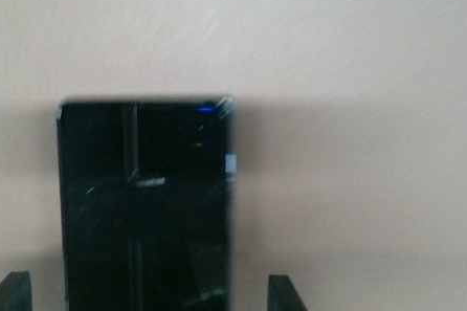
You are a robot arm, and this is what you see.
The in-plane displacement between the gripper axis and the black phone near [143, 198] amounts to 0.2 inches to the left and 1.4 inches up.
